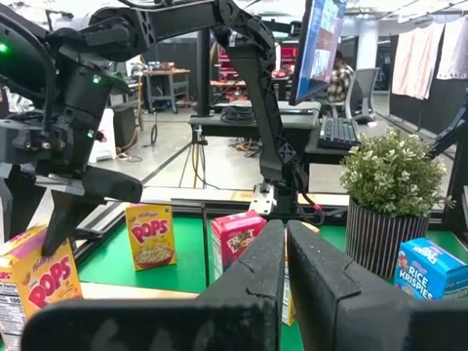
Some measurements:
> Which direction along each gripper axis, and how far, to get the fingertips on the yellow carton at 31,281? Answer in mm.
234 millimeters to the left; 146 millimeters down; 159 millimeters forward.
> how far from the blue cereal box at 432,274 are the gripper tips right now
Answer in mm.
329 millimeters.
